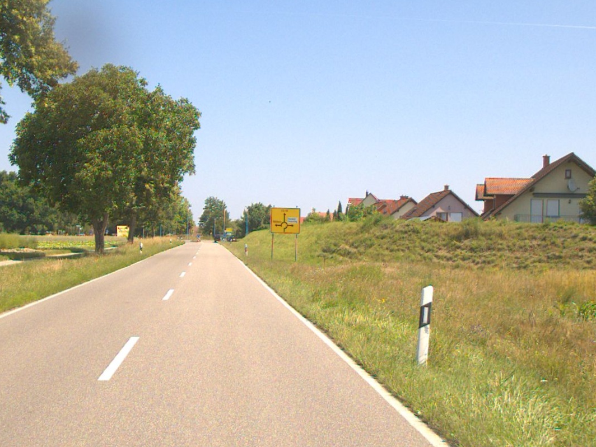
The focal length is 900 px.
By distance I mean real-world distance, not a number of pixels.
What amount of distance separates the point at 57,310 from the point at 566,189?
203 feet

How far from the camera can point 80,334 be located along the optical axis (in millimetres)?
13681

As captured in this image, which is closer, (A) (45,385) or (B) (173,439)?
(B) (173,439)

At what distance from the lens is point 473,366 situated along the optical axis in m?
9.93

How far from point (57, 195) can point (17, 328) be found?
145 feet

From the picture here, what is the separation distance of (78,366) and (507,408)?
16.6ft

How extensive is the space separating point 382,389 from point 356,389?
0.30 meters

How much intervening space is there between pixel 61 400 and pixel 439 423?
11.1 ft

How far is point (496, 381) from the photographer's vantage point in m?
8.41

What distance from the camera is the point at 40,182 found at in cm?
5992

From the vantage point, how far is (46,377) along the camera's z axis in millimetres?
9536

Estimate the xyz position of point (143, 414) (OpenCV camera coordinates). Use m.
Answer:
(-1.31, 1.55, 7.60)

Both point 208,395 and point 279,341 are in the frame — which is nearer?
point 208,395

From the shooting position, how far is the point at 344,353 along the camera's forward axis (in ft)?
40.0

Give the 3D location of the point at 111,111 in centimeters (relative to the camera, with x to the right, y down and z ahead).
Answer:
(-1143, -653, 5479)

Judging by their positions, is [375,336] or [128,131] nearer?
[375,336]

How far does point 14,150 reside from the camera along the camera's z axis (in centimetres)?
5762

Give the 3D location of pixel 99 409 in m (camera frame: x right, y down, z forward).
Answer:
(-1.71, 1.54, 7.72)

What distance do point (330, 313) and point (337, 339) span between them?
6.98 feet

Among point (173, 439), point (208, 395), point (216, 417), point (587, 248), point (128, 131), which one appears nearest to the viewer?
point (173, 439)

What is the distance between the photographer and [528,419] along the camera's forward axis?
23.6 feet

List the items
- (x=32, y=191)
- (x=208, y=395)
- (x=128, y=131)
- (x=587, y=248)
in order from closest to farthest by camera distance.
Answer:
(x=208, y=395) < (x=587, y=248) < (x=128, y=131) < (x=32, y=191)

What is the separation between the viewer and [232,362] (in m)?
11.0
